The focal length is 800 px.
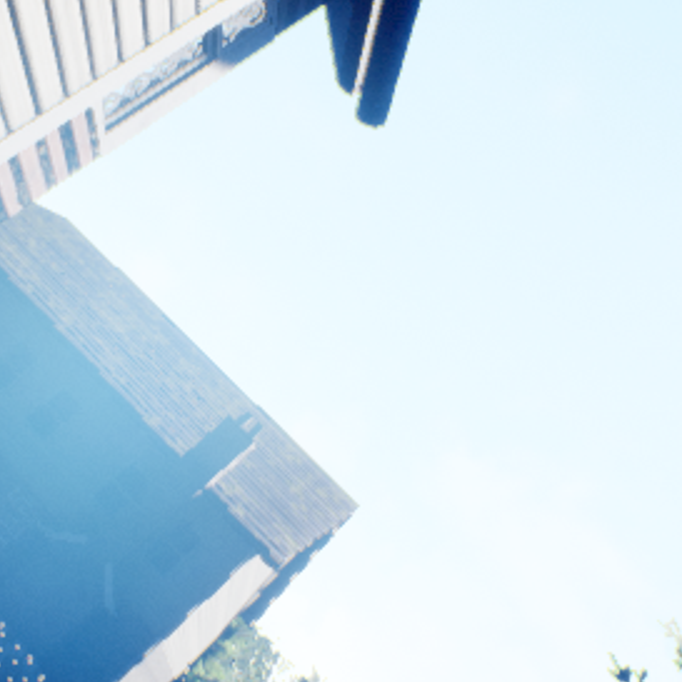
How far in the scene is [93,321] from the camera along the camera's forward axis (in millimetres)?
24278

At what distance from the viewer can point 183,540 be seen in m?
20.8

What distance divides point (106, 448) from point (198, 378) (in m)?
5.73

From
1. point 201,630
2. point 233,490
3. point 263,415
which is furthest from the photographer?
point 263,415

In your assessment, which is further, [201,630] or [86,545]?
[201,630]

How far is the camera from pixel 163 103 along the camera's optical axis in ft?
17.2

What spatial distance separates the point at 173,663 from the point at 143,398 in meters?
8.83

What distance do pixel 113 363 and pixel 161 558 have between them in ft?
19.6

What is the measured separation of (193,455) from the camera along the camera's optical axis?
20.8 meters

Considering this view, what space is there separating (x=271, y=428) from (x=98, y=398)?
7.08m

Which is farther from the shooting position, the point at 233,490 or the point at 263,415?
the point at 263,415

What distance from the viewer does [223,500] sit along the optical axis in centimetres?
2078

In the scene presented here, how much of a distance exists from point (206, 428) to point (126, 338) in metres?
4.13

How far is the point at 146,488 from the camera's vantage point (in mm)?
20154

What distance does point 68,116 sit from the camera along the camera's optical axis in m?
3.75

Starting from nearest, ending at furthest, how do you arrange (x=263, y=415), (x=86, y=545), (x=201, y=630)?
(x=86, y=545)
(x=201, y=630)
(x=263, y=415)

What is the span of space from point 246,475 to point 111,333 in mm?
6308

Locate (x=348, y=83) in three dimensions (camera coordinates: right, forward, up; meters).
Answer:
(0.00, 6.26, 1.96)

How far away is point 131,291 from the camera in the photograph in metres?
28.6

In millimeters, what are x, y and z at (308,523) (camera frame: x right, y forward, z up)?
(-1109, 23197, -5324)

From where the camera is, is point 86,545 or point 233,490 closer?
point 86,545

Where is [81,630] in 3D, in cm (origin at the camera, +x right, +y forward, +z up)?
(-650, 1882, -720)

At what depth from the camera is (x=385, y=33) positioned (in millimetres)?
5655
